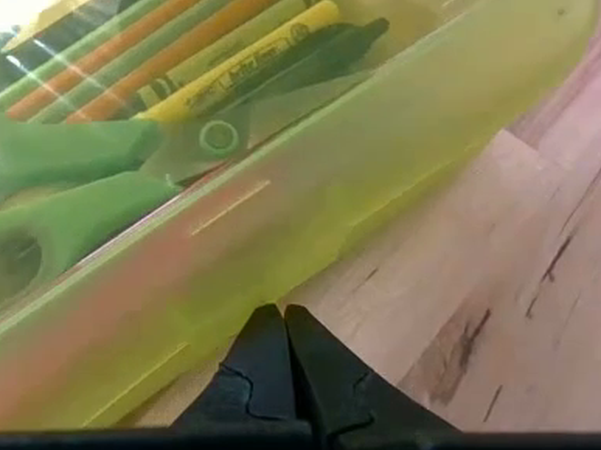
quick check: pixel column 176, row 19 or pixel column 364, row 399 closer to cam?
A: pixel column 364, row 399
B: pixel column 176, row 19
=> A
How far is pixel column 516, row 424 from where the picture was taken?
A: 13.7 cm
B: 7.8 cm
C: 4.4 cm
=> A
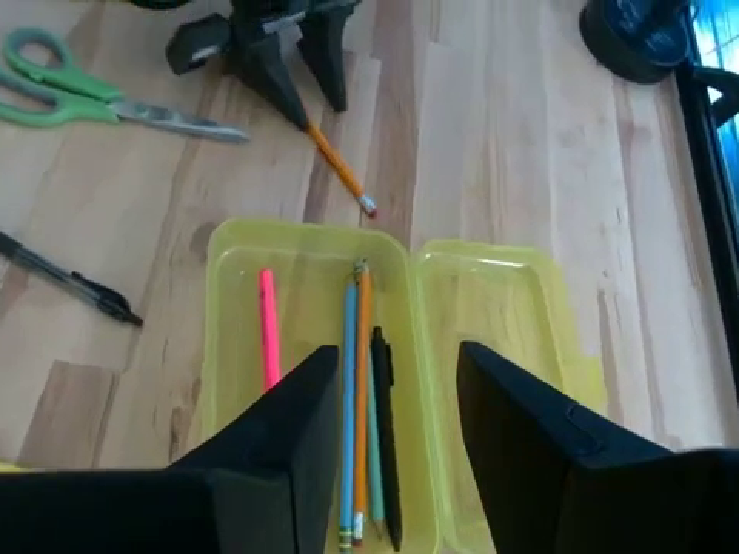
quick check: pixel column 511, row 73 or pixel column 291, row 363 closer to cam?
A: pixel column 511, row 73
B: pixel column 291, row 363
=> B
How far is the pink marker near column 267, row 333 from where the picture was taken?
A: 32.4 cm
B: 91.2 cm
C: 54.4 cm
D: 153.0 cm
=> A
